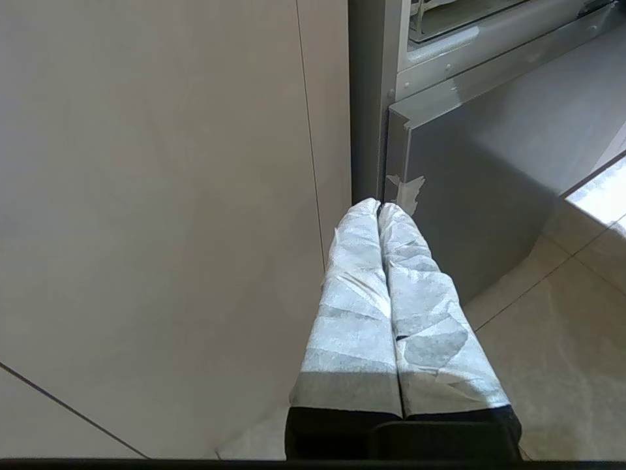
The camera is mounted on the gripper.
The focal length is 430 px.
- How far away does pixel [279, 57] sit from the point where this was shot? Tell me briefly.
- Close to 468 millimetres.
- I want to know how far pixel [169, 384] is from the camera. Answer in a sentence.
- It's 765 millimetres away.
- Estimate the distance between the camera and pixel [378, 61]. Answer in a sentence.
- Pixel [378, 61] sits about 541 millimetres away.
